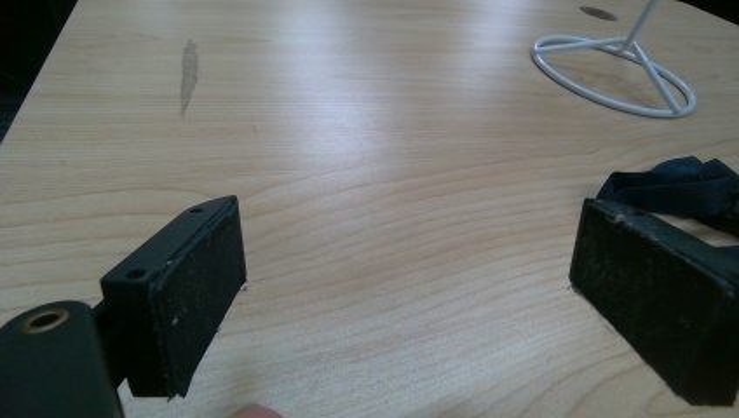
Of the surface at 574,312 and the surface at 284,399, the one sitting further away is the surface at 574,312.
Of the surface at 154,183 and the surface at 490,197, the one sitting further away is the surface at 490,197.
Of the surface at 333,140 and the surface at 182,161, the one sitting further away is the surface at 333,140.
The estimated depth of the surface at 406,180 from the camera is 184 millimeters.
